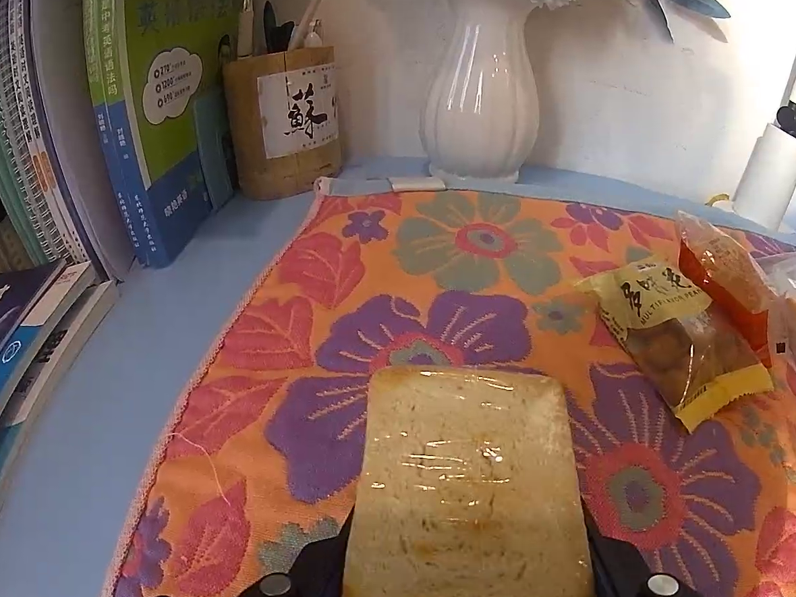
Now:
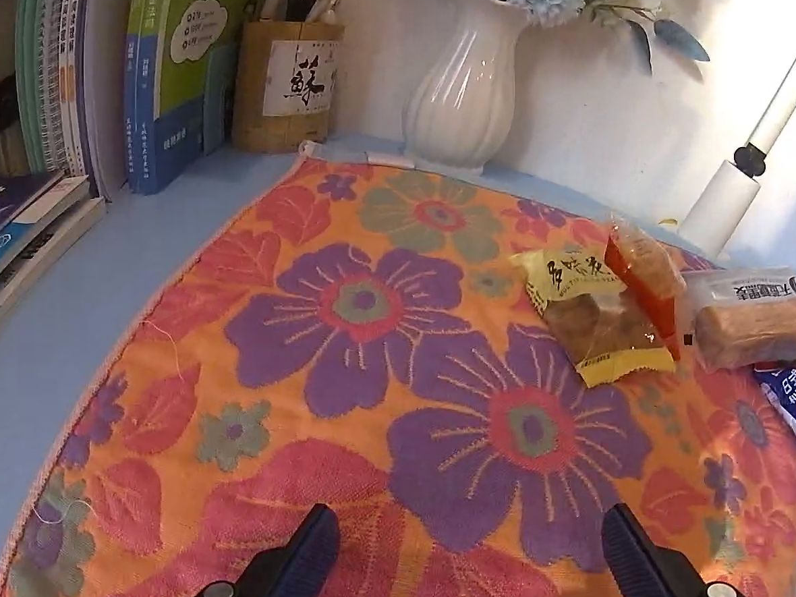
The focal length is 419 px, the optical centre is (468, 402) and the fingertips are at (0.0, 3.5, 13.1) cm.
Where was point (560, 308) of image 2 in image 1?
[644, 337]
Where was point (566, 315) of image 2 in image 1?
[653, 345]
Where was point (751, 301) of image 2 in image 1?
out of view
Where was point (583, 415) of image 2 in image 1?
[687, 466]
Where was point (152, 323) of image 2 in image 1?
[181, 435]
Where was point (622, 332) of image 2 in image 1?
[715, 357]
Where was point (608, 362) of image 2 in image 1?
[705, 396]
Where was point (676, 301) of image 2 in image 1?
[769, 311]
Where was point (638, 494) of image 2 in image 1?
[752, 547]
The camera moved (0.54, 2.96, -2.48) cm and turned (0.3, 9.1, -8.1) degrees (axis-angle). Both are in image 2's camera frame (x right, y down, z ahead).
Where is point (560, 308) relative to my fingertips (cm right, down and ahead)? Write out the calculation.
Same point in image 1: (644, 337)
Lens distortion: small
With the camera's turn undone = (644, 337) rotated by (-0.3, -9.1, 8.1) degrees = (577, 362)
Disparity in y = 362 - 308 = 54 px
Pixels from centre = 362 - 402 = -40 px
Depth = (focal length * move down - pixels from centre * move ahead) / disparity = (419 * 2.96 - (-40) * (-2.48)) / 54 = (1240.24 - 99.2) / 54 = 1141.04 / 54 = 21.1 cm
Right of the camera: about 4.8 cm
Down from the camera: about -4.9 cm
From the fingertips = (right, down, depth) - fingertips = (4.8, -4.9, 21.1) - (0.0, 3.5, 13.1) = (4.8, -8.4, 8.0) cm
If I closed now, would that point be between the fingertips? no
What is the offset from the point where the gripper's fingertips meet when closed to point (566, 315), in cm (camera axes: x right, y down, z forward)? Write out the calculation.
Same point in image 1: (653, 345)
Lens distortion: small
With the camera's turn undone = (653, 345) rotated by (-0.3, -9.1, 8.1) degrees = (584, 371)
Disparity in y = 371 - 315 = 56 px
Pixels from centre = 371 - 402 = -31 px
Depth = (focal length * move down - pixels from centre * move ahead) / disparity = (419 * 2.96 - (-31) * (-2.48)) / 56 = (1240.24 - 76.88) / 56 = 1163.36 / 56 = 20.8 cm
Right of the camera: about 5.1 cm
Down from the camera: about -4.5 cm
From the fingertips = (right, down, depth) - fingertips = (5.1, -4.5, 20.8) - (0.0, 3.5, 13.1) = (5.1, -8.0, 7.7) cm
If I closed now, would that point be between the fingertips? no
